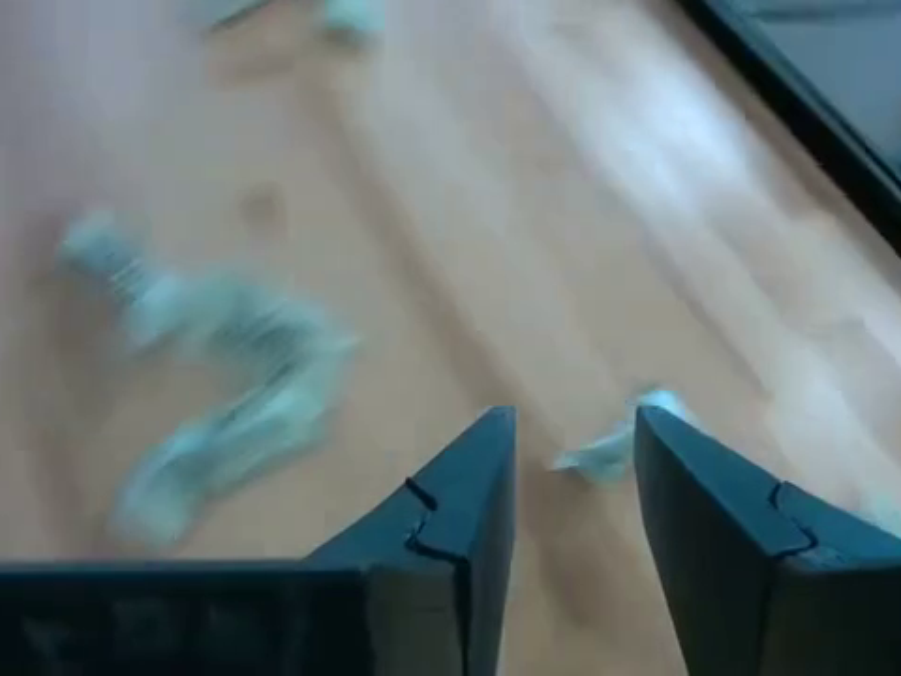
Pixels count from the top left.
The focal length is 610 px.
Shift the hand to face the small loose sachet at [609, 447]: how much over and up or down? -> About 0.6 inches to the right and 2.1 inches down.
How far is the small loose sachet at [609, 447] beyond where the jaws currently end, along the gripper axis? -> 3.4 inches in the pointing direction.
